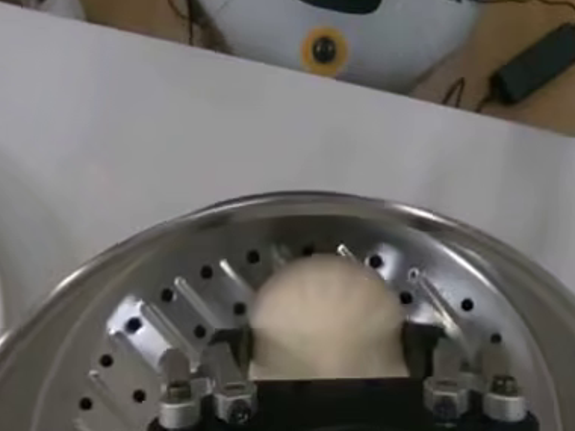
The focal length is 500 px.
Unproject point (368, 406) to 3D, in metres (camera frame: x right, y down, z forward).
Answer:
(0.025, 0.058, 0.148)

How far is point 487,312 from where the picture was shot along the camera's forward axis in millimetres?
257

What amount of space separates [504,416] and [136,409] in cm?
18.8

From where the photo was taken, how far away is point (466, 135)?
1.317ft

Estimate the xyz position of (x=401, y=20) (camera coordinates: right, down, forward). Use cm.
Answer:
(20.8, -35.3, 90.0)

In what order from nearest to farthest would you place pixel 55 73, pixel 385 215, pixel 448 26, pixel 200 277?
pixel 385 215, pixel 200 277, pixel 55 73, pixel 448 26

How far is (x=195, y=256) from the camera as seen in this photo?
249mm

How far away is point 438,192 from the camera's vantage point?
40.3 centimetres

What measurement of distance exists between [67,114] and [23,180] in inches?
2.45

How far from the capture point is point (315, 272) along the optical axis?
236mm

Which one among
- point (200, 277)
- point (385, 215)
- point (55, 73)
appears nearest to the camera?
point (385, 215)

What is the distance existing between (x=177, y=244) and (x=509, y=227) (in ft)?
0.938

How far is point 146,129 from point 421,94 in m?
0.918

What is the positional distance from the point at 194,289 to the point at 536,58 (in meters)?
1.166

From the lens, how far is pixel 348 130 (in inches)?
15.84

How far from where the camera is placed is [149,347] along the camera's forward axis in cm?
25.6

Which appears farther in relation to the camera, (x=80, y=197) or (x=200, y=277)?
(x=80, y=197)

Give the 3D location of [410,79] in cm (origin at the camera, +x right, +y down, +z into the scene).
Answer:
(23.5, -25.8, 94.1)

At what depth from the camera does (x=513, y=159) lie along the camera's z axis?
0.402 m

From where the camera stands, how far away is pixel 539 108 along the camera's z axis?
1.190 metres

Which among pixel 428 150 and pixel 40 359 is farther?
pixel 428 150

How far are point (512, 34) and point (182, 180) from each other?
1.081 meters

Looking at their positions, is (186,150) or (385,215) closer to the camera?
(385,215)
